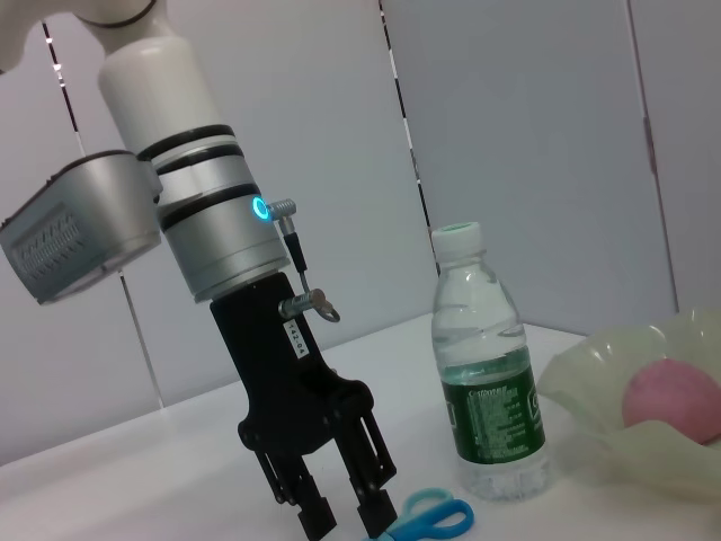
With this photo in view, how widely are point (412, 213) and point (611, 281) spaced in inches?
13.30

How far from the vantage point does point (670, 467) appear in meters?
0.388

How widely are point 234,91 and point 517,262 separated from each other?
39.4cm

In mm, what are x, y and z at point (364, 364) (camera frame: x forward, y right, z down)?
(791, -4, 107)

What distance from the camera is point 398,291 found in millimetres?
938

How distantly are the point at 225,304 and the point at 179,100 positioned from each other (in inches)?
4.25

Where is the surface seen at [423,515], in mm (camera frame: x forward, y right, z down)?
(431, 34, 153)

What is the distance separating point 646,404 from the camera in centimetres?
45.1

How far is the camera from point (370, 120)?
0.898 m

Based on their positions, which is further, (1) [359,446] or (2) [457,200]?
(2) [457,200]

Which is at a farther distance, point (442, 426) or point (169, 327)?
point (169, 327)

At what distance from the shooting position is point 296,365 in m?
0.355

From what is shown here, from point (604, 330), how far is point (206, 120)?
34.7cm

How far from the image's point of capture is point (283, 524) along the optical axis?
0.479m

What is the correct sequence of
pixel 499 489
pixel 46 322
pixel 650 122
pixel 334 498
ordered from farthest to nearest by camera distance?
1. pixel 46 322
2. pixel 650 122
3. pixel 334 498
4. pixel 499 489

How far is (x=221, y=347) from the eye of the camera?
2.799 feet

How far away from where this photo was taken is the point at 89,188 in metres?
0.318

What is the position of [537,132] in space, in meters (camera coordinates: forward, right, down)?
(0.689, 0.171, -0.141)

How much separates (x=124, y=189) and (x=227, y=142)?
2.51 inches

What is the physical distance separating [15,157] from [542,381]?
23.94 inches

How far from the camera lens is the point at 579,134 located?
2.098 ft

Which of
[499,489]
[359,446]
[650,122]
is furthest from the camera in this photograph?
[650,122]

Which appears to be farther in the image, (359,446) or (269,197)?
(269,197)
